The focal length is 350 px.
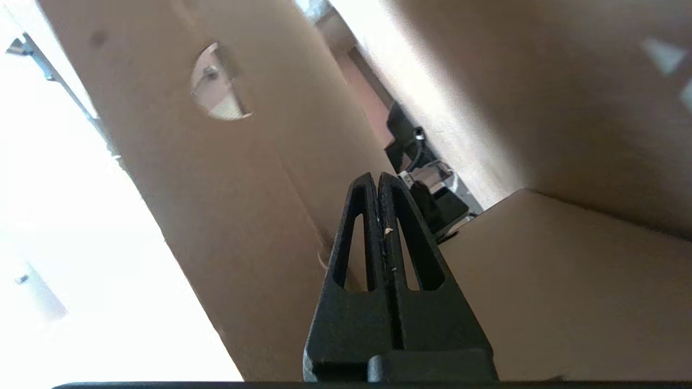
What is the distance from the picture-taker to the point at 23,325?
5.287ft

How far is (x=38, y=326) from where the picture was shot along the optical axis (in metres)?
1.614

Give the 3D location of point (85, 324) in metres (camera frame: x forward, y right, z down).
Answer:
(1.613, -1.224, 0.603)

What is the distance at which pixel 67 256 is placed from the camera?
64.19 inches

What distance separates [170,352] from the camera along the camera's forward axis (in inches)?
62.58

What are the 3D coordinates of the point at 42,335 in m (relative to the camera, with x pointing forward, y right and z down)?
(1.615, -1.423, 0.652)

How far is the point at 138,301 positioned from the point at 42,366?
55.1 centimetres

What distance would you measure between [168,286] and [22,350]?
75.6cm

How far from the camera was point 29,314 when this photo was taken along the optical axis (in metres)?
1.611

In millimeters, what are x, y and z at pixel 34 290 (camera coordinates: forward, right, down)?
(1614, -1461, 442)

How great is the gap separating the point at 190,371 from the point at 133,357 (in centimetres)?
29.7

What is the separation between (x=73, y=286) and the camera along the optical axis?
1620mm

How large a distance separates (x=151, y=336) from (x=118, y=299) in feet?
0.767

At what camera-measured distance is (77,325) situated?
161.4cm

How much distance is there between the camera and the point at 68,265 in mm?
1627

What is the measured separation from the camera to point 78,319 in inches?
63.56
